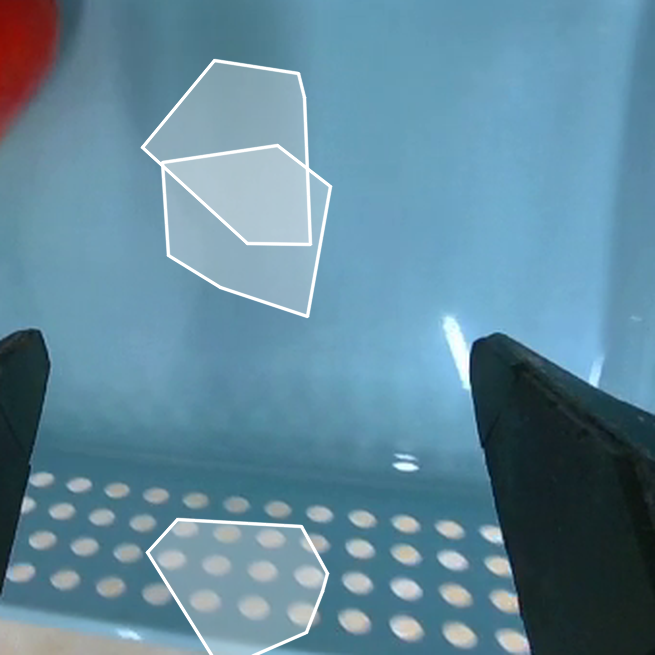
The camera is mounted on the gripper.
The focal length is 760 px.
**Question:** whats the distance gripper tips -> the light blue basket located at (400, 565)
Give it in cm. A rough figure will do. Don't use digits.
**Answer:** thirteen centimetres

